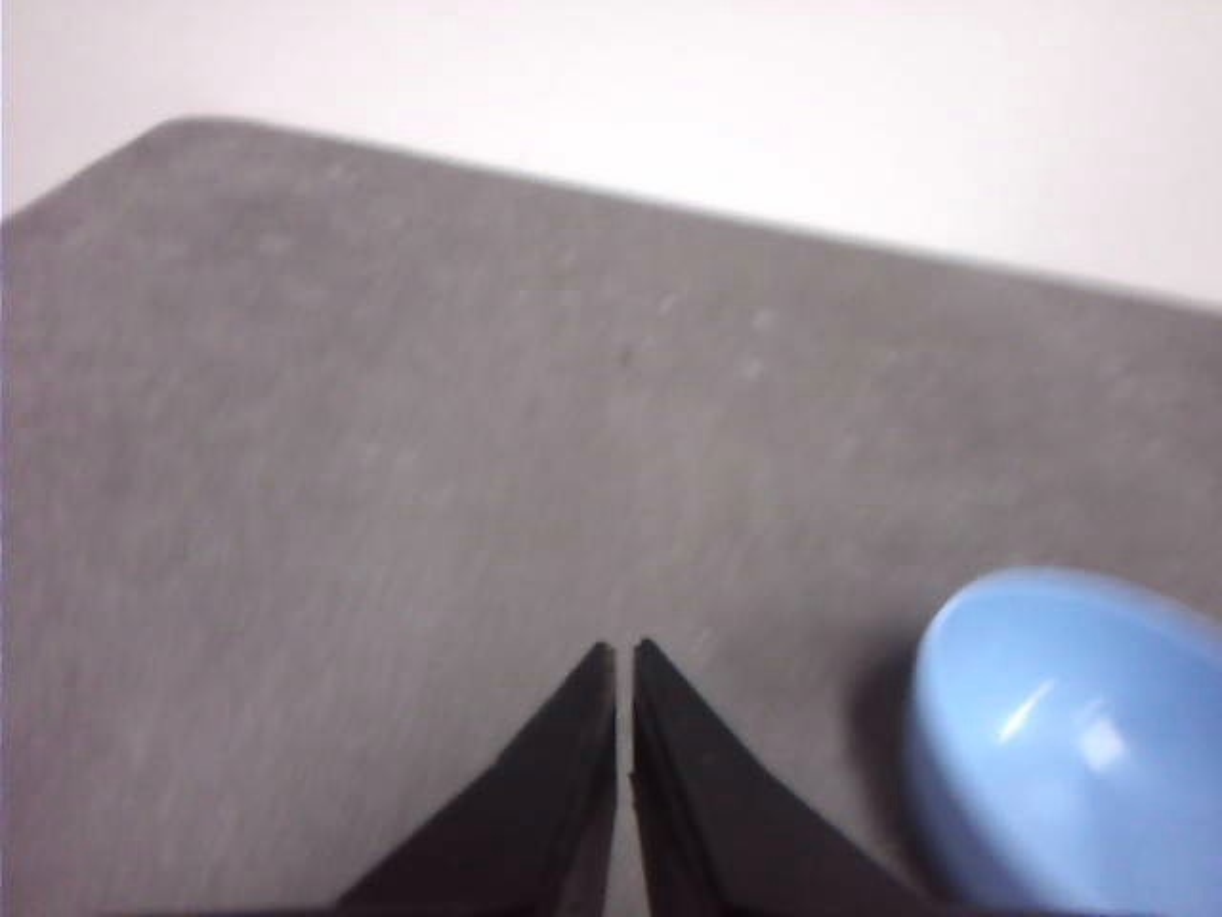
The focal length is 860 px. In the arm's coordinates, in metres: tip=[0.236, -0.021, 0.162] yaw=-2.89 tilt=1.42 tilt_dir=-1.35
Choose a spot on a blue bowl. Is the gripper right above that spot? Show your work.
Blue bowl: pixel (1070, 746)
Going straight down, the gripper lands: below the image
Gap right in the image ≈ 0.176 m
Gap up in the image ≈ 0.120 m
Image right, in the arm's axes = (cos(yaw), sin(yaw)) = (cos(-2.89), sin(-2.89)) = (-0.969, -0.249)
Image up, in the arm's axes = (-sin(yaw), cos(yaw)) = (0.249, -0.969)
Move = gap right * image right + gap up * image up = 0.176 * (-0.969, -0.249) + 0.120 * (0.249, -0.969) = (-0.141, -0.160) m
Target = tip + move = (0.236, -0.021) + (-0.141, -0.160) = (0.095, -0.181) m
Distance to move = sqrt((-0.141)^2 + (-0.160)^2) = 0.213 m
Lined up (within 0.02 m)? 0.213 >= 0.02, so no
